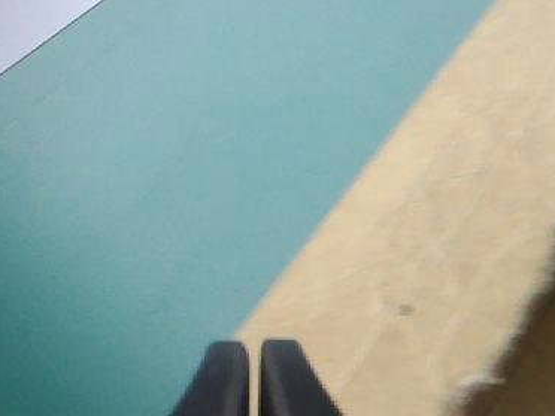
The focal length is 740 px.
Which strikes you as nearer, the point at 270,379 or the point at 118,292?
the point at 270,379

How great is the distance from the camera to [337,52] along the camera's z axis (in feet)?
1.876

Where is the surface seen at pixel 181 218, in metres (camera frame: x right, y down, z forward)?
(-0.069, 0.007, 0.524)

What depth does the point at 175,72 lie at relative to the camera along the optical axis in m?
0.596

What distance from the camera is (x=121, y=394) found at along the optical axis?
18.34 inches

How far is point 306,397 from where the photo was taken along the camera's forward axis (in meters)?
0.097

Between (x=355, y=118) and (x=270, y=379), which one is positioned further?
(x=355, y=118)

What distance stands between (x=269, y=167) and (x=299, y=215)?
47 millimetres

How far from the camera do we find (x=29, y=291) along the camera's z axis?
516 mm

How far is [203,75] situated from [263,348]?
0.495m

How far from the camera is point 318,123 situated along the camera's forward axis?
542 millimetres

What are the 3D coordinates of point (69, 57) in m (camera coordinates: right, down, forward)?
(-0.179, -0.130, 0.629)

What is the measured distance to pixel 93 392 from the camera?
470 millimetres

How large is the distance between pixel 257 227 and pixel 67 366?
155 millimetres

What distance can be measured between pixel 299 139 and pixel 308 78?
0.057m

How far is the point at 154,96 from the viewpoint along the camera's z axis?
58.7 centimetres
